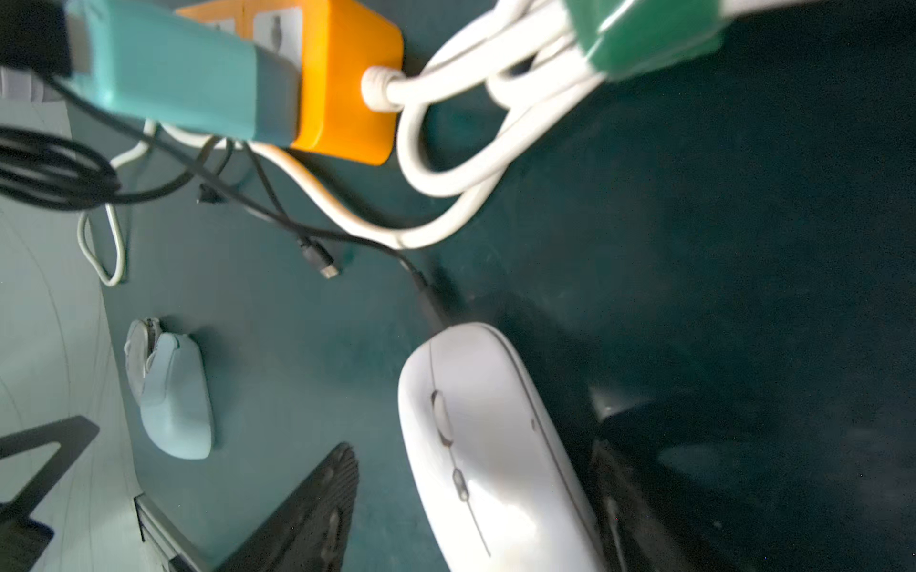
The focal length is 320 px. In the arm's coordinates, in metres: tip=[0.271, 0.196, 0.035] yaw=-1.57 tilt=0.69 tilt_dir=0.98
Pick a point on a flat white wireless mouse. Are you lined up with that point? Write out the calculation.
Flat white wireless mouse: at (486, 435)
Spot straight below the gripper: (469, 462)
Offset right in the image: about 0.008 m
Offset up in the image: about 0.012 m
Image right, in the arm's axes = (cos(yaw), sin(yaw)) = (cos(-1.57), sin(-1.57)) = (0.001, -1.000)
Image up, in the arm's axes = (-sin(yaw), cos(yaw)) = (1.000, 0.001)
Move = offset right * image right + offset up * image up = 0.008 * (0.001, -1.000) + 0.012 * (1.000, 0.001) = (0.012, -0.008) m
New position = tip + move = (0.271, 0.196) + (0.012, -0.008) = (0.283, 0.188) m
Distance to move = sqrt(0.012^2 + (-0.008)^2) = 0.014 m
Lined up (within 0.02 m)? 0.014 < 0.02, so yes
